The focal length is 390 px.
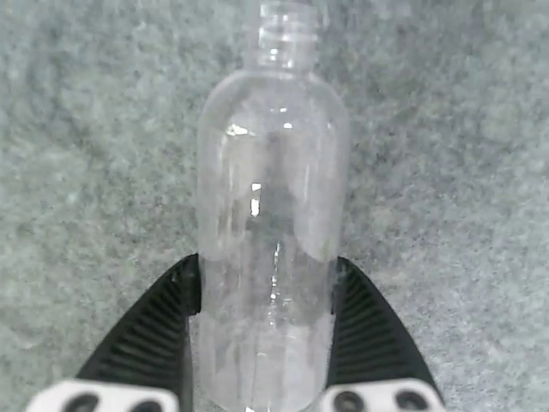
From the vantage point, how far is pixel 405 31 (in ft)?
0.41

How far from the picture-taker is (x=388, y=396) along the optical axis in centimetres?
7.6

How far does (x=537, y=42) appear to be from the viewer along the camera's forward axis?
0.421 ft

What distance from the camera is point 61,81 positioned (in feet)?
0.39

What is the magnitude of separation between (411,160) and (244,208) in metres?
0.06

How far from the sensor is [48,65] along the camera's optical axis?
118mm

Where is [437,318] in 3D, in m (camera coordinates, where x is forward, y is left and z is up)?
(0.155, -0.062, -0.045)

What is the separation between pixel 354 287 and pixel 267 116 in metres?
0.06

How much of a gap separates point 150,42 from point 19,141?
5.3cm

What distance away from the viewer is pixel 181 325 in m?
0.10

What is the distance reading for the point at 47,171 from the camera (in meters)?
0.13

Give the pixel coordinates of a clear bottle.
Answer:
(273,197)

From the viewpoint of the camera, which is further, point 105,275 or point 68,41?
point 105,275

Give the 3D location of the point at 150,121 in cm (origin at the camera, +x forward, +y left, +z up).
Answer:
(12.5, 4.3, 2.7)

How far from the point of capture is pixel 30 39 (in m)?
0.12

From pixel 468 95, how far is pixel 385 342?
0.291 ft

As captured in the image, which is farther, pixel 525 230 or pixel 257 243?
pixel 525 230
